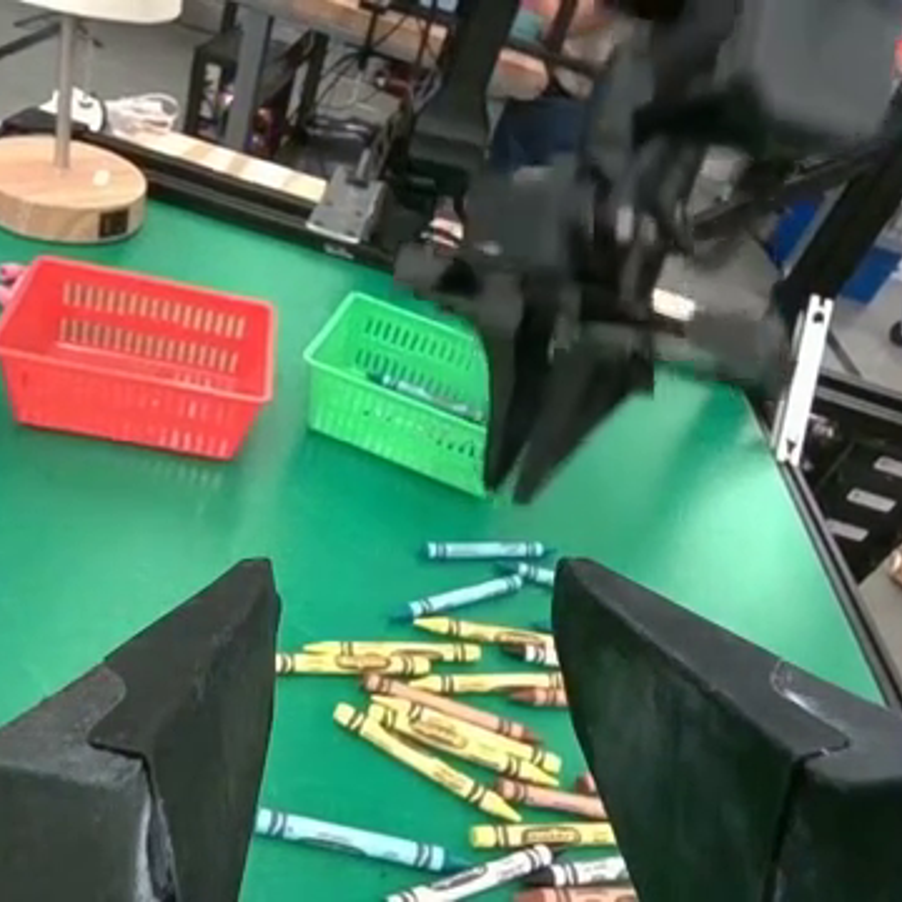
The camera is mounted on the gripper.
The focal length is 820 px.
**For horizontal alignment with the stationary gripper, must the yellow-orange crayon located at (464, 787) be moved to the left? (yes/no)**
Yes

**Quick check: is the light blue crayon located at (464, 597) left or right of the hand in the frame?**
right

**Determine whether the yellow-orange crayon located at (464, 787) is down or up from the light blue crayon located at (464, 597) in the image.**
down

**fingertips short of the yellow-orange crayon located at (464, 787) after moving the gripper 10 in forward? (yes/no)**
No

